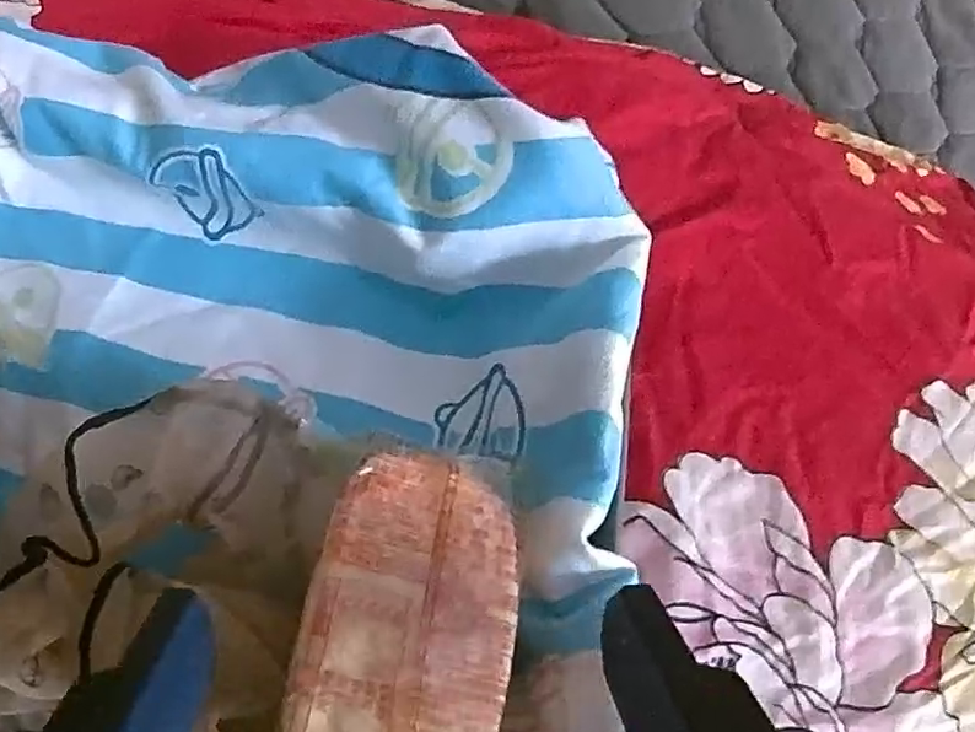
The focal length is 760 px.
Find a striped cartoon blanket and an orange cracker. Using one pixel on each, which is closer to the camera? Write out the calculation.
Striped cartoon blanket: pixel (299, 284), depth ≈ 21.7 cm
Orange cracker: pixel (397, 640), depth ≈ 12.6 cm
Compare the depths: 12.6 < 21.7
Closer to the camera: orange cracker
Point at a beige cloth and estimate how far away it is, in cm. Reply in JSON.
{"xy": [163, 505], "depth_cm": 14.2}
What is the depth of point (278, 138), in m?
0.201
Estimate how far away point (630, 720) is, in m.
0.097
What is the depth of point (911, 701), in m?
0.177
